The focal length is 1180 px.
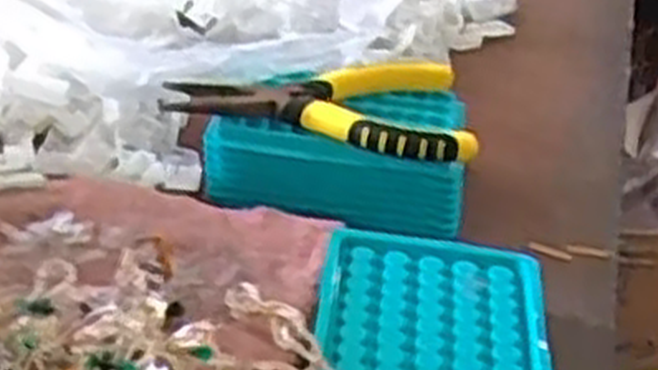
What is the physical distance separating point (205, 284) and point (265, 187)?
9.1 centimetres

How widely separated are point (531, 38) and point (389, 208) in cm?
32.3

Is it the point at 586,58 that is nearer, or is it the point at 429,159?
the point at 429,159

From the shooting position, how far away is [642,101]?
1.738 m

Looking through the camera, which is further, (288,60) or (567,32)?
(567,32)

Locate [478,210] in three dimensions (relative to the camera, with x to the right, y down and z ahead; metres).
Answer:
(0.080, 0.014, 0.625)

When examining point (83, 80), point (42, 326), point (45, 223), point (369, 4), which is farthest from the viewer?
point (369, 4)

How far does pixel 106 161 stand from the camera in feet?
2.036

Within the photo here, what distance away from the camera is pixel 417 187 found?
1.932 feet

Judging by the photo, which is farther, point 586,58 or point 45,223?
point 586,58

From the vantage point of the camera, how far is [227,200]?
608 millimetres

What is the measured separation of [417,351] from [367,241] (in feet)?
0.242

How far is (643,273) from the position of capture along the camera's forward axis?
4.917 ft

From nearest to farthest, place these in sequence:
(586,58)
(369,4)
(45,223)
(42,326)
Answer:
(42,326) → (45,223) → (369,4) → (586,58)

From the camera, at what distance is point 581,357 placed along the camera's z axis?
1.784 feet

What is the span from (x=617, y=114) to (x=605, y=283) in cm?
25.1

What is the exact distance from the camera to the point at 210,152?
1.970ft

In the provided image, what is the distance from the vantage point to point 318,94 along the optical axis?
0.607m

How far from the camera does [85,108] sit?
24.71 inches

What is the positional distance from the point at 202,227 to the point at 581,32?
1.466 ft

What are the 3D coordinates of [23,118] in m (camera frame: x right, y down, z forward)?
(-0.161, -0.036, 0.626)

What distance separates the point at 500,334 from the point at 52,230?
0.215m

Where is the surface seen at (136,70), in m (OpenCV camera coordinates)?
(-0.099, -0.059, 0.606)
